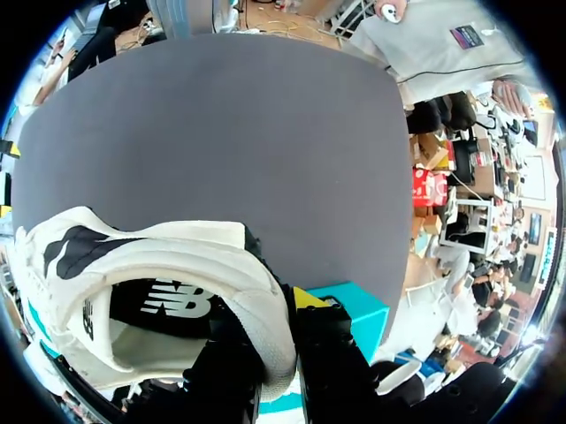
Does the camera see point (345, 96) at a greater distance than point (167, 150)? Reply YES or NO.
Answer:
YES
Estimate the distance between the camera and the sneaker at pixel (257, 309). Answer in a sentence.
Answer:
Seen from the camera, the sneaker at pixel (257, 309) lies at a depth of 7.0 cm.
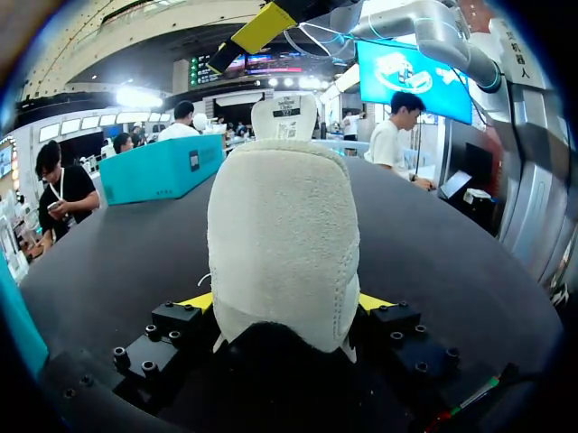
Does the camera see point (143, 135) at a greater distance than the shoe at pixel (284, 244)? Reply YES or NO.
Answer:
YES
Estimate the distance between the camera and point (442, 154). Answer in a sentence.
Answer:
Seen from the camera, point (442, 154) lies at a depth of 131.0 cm.
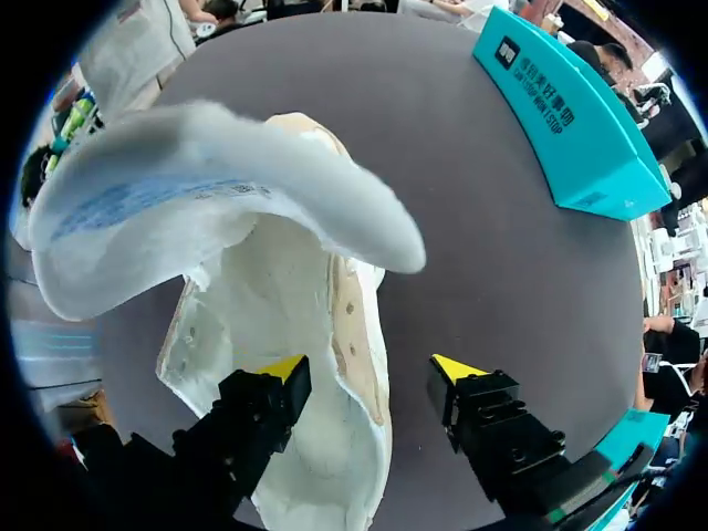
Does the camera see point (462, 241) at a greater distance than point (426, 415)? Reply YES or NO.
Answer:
YES
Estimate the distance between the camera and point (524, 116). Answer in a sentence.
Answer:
Seen from the camera, point (524, 116) lies at a depth of 22.1 cm.
